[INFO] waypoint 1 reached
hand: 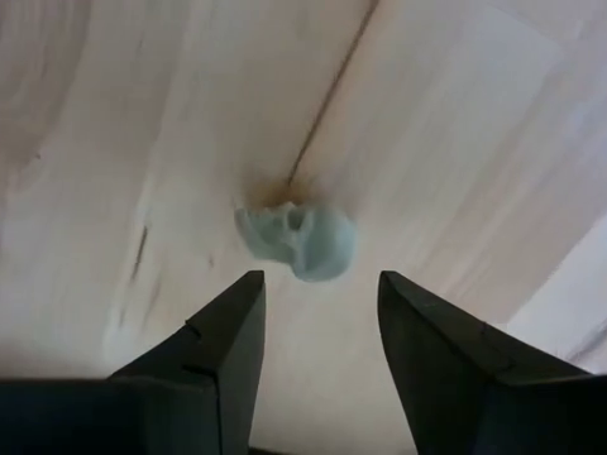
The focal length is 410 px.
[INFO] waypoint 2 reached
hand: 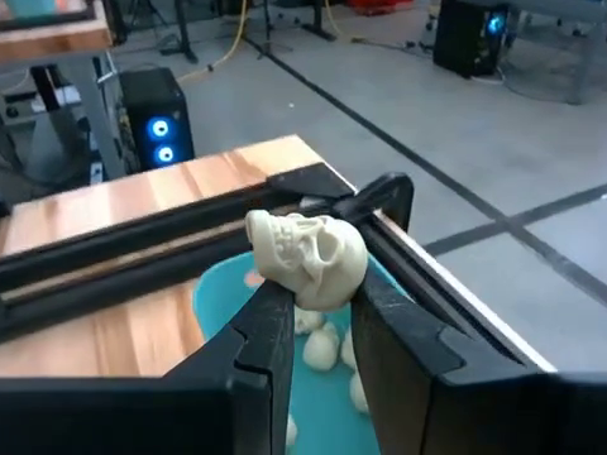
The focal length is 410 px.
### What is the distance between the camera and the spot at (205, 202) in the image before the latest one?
Around 12 centimetres.

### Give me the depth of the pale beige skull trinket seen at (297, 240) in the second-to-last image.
It's roughly 11 centimetres from the lens.

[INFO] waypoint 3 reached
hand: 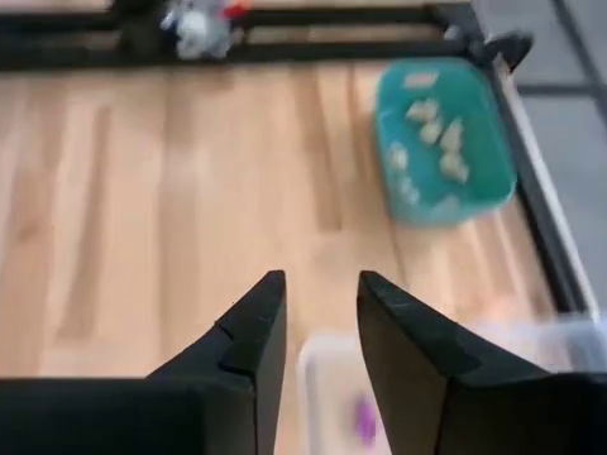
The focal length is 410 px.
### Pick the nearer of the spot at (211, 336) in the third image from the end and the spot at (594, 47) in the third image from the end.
The nearer one is the spot at (211, 336) in the third image from the end.

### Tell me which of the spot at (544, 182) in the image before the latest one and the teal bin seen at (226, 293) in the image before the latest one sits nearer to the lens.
The teal bin seen at (226, 293) in the image before the latest one is nearer.

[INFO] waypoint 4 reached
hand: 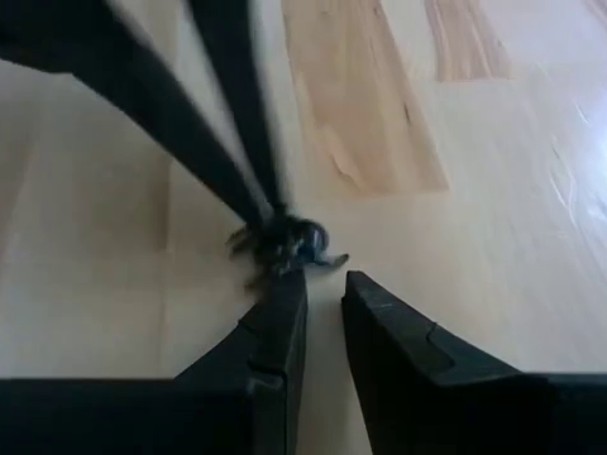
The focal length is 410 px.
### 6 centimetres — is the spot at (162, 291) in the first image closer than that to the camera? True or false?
False

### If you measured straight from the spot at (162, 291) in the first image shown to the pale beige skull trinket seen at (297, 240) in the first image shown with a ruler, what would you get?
~5 centimetres

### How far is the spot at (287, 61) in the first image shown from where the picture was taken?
Its depth is about 10 centimetres.

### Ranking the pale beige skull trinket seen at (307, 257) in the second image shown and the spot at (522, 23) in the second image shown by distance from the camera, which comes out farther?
The more distant is the spot at (522, 23) in the second image shown.

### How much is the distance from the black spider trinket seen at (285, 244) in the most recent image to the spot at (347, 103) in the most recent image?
~6 centimetres

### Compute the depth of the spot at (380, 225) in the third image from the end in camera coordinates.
It's 34 centimetres away.

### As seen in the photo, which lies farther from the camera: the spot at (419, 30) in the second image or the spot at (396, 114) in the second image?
Farther: the spot at (419, 30) in the second image

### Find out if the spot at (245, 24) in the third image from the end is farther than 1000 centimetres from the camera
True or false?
False

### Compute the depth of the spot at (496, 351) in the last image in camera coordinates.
Depth: 11 centimetres.

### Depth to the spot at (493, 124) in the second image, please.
The camera is 241 centimetres from the spot at (493, 124) in the second image.

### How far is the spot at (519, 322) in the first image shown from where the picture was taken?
15 centimetres from the camera.

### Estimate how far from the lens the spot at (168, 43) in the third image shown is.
About 43 centimetres.

